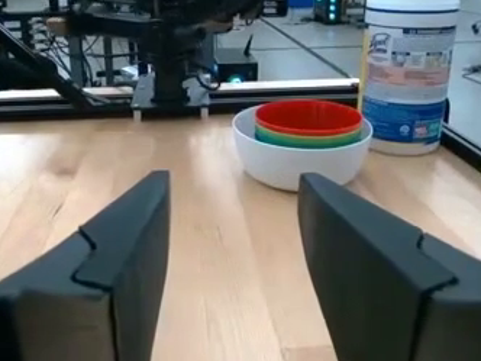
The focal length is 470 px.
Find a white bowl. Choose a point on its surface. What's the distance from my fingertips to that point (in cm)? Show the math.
Where the fingertips would meet: at (240, 196), depth ≈ 10.9 cm
White bowl: at (275, 164), depth ≈ 51.2 cm
Forward = object depth − fingertip depth = 51.2 − 10.9 = 40.3 cm
Right of the fingertips ≈ 7.8 cm
Down from the fingertips ≈ 3.4 cm
Total distance = √(forward² + right² + down²) = √(40.3² + 7.8² + 3.4²) = 41.2 cm
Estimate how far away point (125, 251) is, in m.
0.068
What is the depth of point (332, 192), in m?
0.093
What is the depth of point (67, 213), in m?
0.485
